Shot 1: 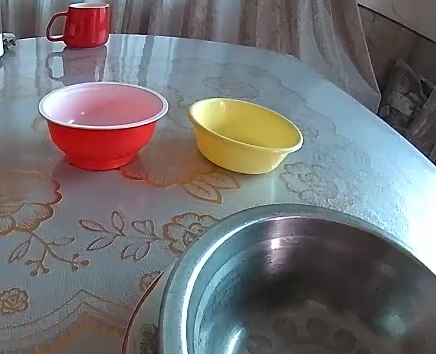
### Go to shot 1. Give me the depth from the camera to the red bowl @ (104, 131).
The z-distance from the camera to the red bowl @ (104, 131) is 27.0 cm.

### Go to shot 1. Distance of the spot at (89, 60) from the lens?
The camera sees the spot at (89, 60) at a depth of 57.7 cm.

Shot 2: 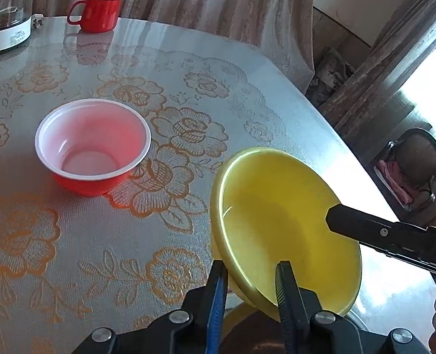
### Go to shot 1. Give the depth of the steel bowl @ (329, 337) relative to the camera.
The steel bowl @ (329, 337) is at a depth of 19.1 cm.

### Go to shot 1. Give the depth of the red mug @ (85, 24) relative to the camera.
The estimated depth of the red mug @ (85, 24) from the camera is 61.9 cm.

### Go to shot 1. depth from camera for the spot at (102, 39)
The depth of the spot at (102, 39) is 65.9 cm.

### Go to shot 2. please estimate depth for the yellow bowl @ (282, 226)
From the lens, the yellow bowl @ (282, 226) is about 17.7 cm away.

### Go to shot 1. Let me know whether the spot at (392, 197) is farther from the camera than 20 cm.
yes

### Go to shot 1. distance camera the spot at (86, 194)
From where the picture was taken, the spot at (86, 194) is about 28.1 cm away.

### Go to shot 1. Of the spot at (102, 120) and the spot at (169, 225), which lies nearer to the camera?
Between the spot at (102, 120) and the spot at (169, 225), the one closer to the camera is the spot at (169, 225).

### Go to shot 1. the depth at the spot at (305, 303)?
The spot at (305, 303) sits 19.9 cm from the camera.

